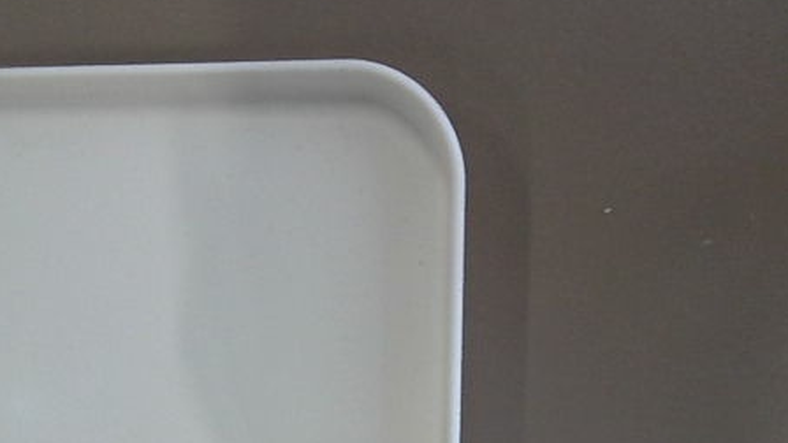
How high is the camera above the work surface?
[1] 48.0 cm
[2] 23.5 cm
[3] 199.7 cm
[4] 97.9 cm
2
